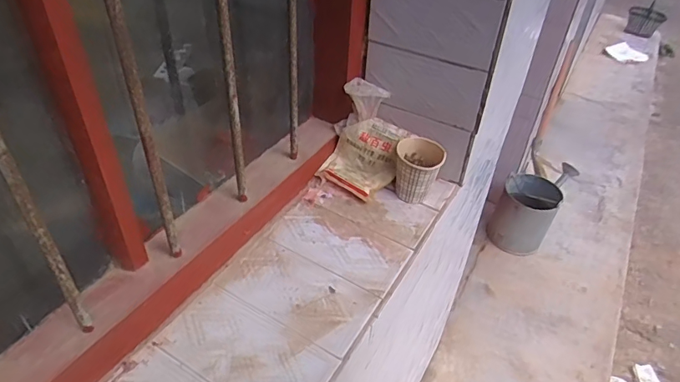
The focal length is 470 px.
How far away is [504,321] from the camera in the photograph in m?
1.711

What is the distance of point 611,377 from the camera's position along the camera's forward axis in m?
1.670

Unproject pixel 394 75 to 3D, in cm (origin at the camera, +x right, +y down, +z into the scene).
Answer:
(10.4, -22.0, 89.4)

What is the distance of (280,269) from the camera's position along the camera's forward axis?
602mm

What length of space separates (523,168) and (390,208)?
1624 millimetres

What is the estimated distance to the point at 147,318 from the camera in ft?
1.734

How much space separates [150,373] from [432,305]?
2.469ft

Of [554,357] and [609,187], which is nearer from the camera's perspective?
[554,357]

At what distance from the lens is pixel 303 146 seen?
75.2 cm

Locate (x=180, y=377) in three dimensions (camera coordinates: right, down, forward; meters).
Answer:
(-0.164, 0.192, 0.483)

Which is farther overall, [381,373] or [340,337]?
[381,373]

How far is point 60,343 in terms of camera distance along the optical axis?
1.484 ft

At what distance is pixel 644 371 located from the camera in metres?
1.731

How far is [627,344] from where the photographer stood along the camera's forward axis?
1806mm

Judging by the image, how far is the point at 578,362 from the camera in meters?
1.649

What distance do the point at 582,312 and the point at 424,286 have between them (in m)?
1.118

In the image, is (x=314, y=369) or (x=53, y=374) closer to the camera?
(x=53, y=374)

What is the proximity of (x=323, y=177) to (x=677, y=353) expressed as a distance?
184.2cm

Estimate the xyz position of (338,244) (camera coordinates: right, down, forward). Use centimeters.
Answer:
(-0.2, 7.4, 64.5)

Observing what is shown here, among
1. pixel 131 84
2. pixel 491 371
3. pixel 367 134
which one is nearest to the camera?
pixel 131 84

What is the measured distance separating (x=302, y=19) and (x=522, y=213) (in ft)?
4.865

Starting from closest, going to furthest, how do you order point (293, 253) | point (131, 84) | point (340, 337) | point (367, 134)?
1. point (131, 84)
2. point (340, 337)
3. point (293, 253)
4. point (367, 134)

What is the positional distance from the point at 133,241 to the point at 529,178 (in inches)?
70.63
